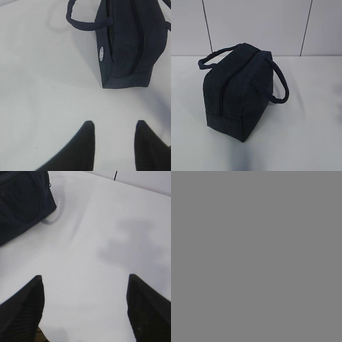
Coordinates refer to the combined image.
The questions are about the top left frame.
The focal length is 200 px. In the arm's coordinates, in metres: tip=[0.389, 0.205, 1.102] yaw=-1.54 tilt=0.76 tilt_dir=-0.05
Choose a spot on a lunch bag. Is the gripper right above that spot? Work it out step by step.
Lunch bag: pixel (131, 45)
Where the gripper would land: (99, 156)
Gap right in the image ≈ 0.047 m
Gap up in the image ≈ 0.183 m
Image right, in the arm's axes = (cos(yaw), sin(yaw)) = (cos(-1.54), sin(-1.54)) = (0.031, -1.000)
Image up, in the arm's axes = (-sin(yaw), cos(yaw)) = (1.000, 0.031)
Move = gap right * image right + gap up * image up = 0.047 * (0.031, -1.000) + 0.183 * (1.000, 0.031) = (0.184, -0.041) m
Goal = tip + move = (0.389, 0.205) + (0.184, -0.041) = (0.573, 0.164) m
Length of the move = sqrt(0.184^2 + (-0.041)^2) = 0.189 m
Lined up (within 0.02 m)? 0.189 >= 0.02, so no
